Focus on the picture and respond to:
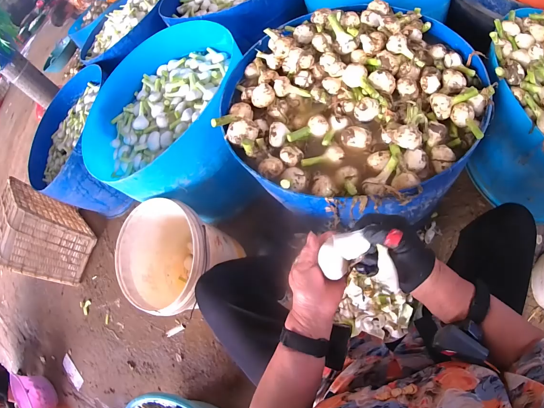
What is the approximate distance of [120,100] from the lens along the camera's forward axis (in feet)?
2.86

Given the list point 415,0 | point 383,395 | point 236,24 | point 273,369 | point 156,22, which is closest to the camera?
point 383,395

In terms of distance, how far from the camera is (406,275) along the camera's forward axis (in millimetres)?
308

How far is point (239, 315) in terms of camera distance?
0.44 metres

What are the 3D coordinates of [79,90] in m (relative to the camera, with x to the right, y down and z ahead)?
(-0.899, -0.486, 1.049)

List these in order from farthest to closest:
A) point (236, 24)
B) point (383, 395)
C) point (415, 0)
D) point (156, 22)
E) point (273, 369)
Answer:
point (156, 22), point (236, 24), point (415, 0), point (273, 369), point (383, 395)

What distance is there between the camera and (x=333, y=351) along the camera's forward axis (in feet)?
1.17

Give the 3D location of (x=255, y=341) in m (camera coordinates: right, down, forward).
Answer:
(-0.034, 0.218, 0.431)

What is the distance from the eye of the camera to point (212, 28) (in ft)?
2.42

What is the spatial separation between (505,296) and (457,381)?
0.25 metres

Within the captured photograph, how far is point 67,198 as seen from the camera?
2.904ft

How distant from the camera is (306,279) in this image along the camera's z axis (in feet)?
1.18

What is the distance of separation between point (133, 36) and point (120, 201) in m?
0.67

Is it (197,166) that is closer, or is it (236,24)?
(197,166)

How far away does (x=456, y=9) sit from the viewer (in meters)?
0.71

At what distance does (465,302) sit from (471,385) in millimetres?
105

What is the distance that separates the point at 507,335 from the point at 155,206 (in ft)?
2.73

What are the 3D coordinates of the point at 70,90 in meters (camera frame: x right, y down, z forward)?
(-0.934, -0.481, 1.013)

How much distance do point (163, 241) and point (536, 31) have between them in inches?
46.19

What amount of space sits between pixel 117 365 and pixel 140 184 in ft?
2.83

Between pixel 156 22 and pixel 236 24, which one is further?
pixel 156 22

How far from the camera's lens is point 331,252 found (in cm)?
35.8
